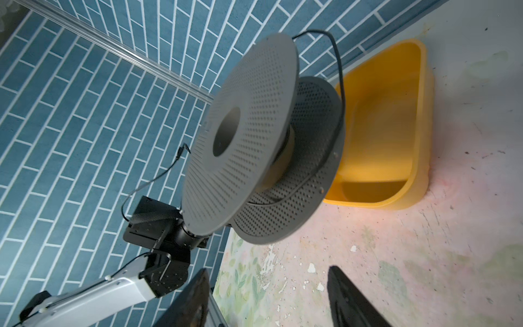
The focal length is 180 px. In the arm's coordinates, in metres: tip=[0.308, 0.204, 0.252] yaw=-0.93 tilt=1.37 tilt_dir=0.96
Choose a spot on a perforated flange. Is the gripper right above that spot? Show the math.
Perforated flange: pixel (262, 225)
Spot straight below the gripper: (452, 310)
Offset right in the picture ≈ -0.051 m
Offset up in the picture ≈ 0.055 m
Picture right, in the arm's axes = (cos(yaw), sin(yaw)) = (cos(-0.93), sin(-0.93)) = (0.598, -0.802)
Picture up, in the arm's axes = (-sin(yaw), cos(yaw)) = (0.802, 0.598)
Move = offset right · picture right + offset up · picture up = -0.051 · (0.598, -0.802) + 0.055 · (0.802, 0.598) = (0.014, 0.074) m
Target = tip + move = (0.308, 0.204) + (0.014, 0.074) = (0.322, 0.278) m
Length of the move = √(0.014² + 0.074²) = 0.075 m
Lined up (within 0.02 m)? 0.075 ≥ 0.02, so no
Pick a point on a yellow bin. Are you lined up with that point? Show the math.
Yellow bin: pixel (382, 175)
Spot straight below the gripper: (452, 310)
Offset right in the picture ≈ 0.003 m
Offset up in the picture ≈ 0.170 m
Picture right, in the arm's axes = (cos(yaw), sin(yaw)) = (cos(-0.93), sin(-0.93)) = (0.598, -0.802)
Picture up, in the arm's axes = (-sin(yaw), cos(yaw)) = (0.802, 0.598)
Move = offset right · picture right + offset up · picture up = 0.003 · (0.598, -0.802) + 0.170 · (0.802, 0.598) = (0.138, 0.099) m
Target = tip + move = (0.308, 0.204) + (0.138, 0.099) = (0.446, 0.303) m
Length of the move = √(0.138² + 0.099²) = 0.170 m
Lined up (within 0.02 m)? 0.170 ≥ 0.02, so no
